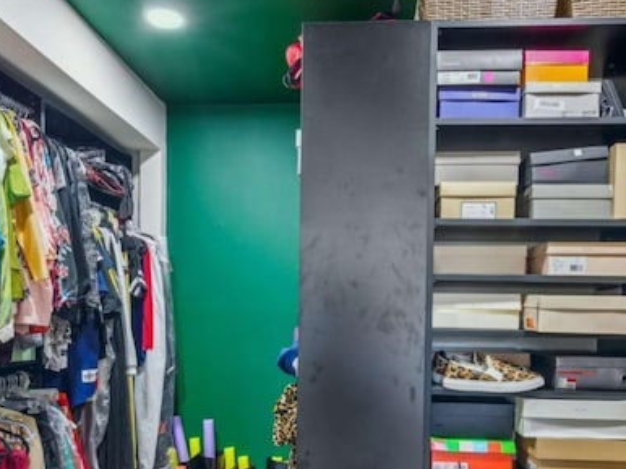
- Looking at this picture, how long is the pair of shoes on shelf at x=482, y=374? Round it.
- 0.3 m
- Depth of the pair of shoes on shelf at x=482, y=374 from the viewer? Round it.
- 1.5 m
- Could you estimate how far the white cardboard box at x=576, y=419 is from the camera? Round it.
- 1.5 m
